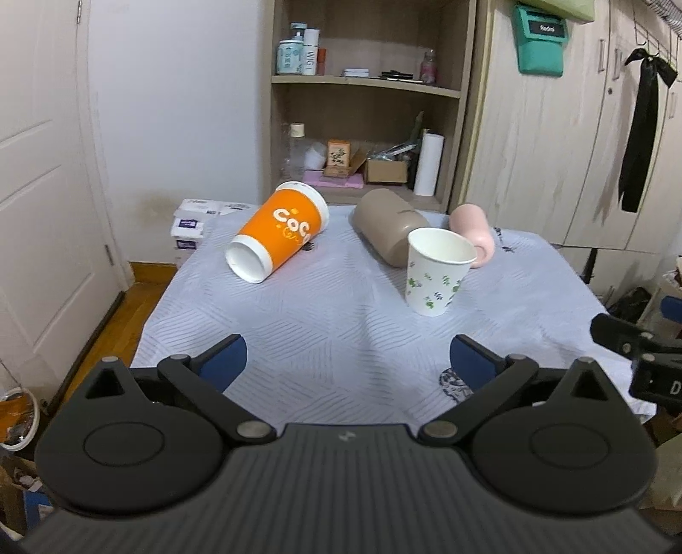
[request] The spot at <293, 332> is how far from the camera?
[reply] 312 millimeters
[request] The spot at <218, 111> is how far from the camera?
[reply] 986 millimeters
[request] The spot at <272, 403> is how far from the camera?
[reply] 240 millimeters
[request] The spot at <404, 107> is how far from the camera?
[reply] 940 millimeters
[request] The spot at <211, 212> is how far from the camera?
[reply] 970 millimeters
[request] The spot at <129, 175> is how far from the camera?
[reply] 1084 millimeters
